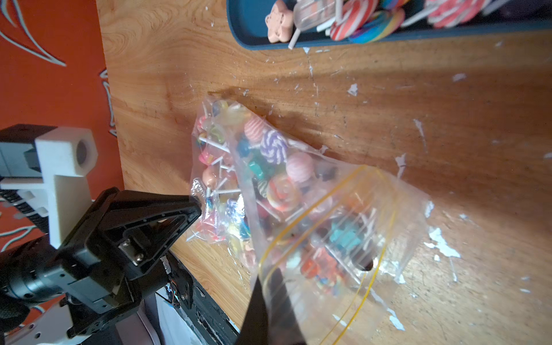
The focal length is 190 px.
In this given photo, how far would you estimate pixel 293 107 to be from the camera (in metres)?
0.159

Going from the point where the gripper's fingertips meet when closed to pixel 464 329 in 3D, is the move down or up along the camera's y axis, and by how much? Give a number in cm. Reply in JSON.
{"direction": "down", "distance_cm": 3.7}

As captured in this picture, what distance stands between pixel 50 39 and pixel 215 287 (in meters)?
0.609

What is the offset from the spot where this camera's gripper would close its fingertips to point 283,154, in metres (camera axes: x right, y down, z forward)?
(0.009, -0.061, 0.056)

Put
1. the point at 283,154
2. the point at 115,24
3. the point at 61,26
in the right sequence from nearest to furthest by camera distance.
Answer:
the point at 283,154, the point at 115,24, the point at 61,26

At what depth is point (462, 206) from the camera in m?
0.104

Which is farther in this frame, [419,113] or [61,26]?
[61,26]

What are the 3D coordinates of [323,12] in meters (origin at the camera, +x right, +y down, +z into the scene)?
(0.032, -0.086, 0.114)

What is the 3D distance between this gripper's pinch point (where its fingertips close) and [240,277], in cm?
18.6

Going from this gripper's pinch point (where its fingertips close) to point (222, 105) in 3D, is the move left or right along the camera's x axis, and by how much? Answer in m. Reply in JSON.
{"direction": "left", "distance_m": 0.049}

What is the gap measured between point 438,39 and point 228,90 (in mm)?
169

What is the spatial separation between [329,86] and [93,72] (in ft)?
2.075

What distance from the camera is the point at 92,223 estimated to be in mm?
172

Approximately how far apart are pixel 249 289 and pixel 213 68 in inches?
9.99

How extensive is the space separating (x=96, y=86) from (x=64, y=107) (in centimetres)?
8.3

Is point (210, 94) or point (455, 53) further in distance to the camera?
point (210, 94)

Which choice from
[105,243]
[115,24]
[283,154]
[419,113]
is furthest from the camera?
[115,24]

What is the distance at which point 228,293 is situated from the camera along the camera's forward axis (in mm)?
284

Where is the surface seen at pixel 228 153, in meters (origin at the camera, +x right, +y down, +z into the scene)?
(-0.039, -0.013, 0.182)

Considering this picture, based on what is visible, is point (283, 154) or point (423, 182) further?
point (283, 154)

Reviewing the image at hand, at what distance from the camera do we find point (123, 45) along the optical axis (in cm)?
37.3

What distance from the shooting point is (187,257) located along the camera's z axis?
35.7 cm

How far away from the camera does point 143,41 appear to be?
31.6 centimetres

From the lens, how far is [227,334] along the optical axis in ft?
1.033

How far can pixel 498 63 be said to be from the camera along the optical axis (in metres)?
0.087

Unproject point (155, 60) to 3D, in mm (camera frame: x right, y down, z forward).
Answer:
(-179, -156, 300)
